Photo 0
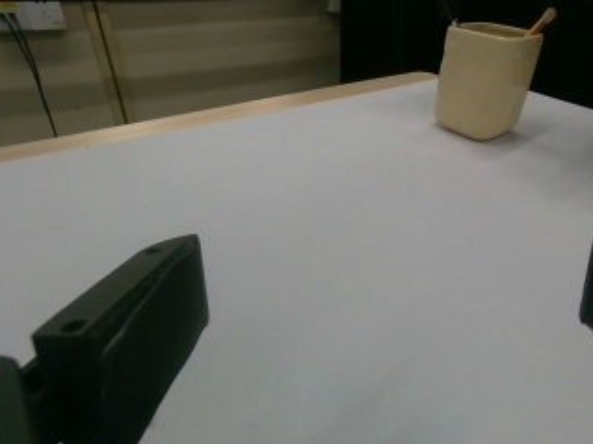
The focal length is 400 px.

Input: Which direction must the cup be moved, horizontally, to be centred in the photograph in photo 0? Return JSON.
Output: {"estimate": "left"}
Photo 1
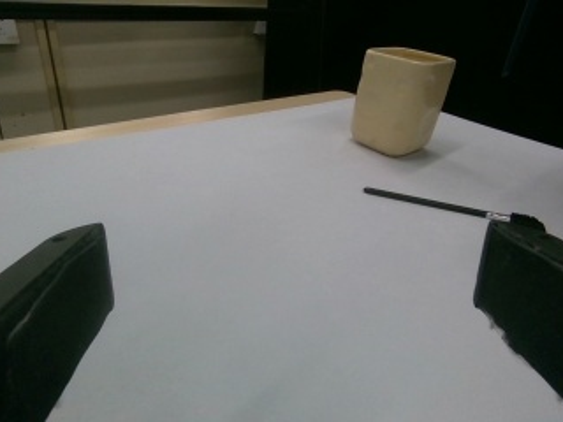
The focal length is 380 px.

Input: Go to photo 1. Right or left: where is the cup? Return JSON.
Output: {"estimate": "right"}
